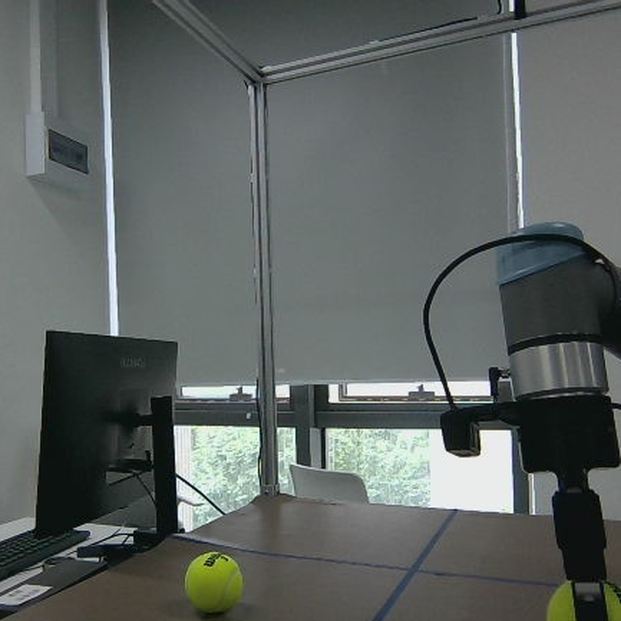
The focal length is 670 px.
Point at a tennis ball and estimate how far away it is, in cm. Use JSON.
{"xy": [212, 574], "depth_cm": 76.2}
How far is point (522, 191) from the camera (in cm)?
240.9
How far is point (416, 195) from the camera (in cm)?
256.9
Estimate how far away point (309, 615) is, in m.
0.761
